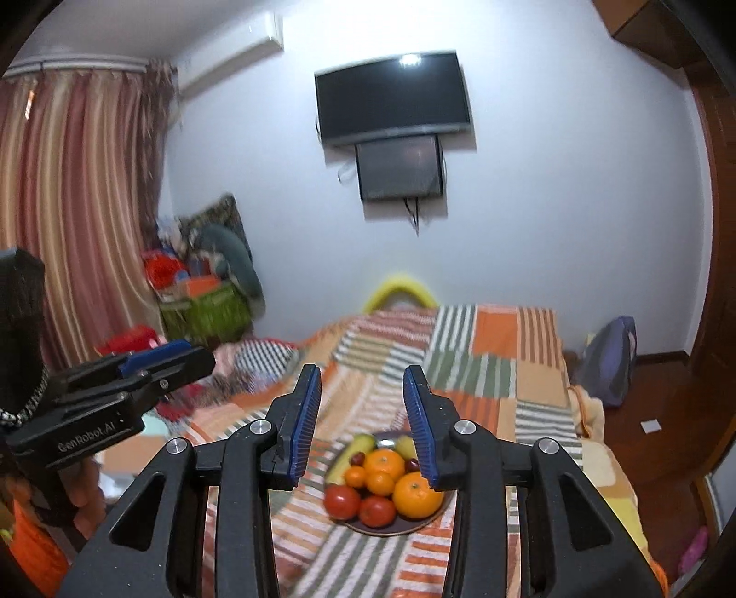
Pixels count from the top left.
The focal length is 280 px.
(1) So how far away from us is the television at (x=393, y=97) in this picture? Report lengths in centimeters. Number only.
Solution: 106.0
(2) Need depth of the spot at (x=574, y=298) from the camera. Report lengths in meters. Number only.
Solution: 1.191
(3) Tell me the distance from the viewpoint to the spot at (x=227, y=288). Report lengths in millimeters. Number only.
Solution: 1577
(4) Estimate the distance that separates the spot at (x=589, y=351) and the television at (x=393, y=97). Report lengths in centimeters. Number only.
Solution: 158.6
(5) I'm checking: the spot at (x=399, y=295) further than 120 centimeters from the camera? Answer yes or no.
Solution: Yes.
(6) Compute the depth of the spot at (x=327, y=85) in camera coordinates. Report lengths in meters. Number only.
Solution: 1.113
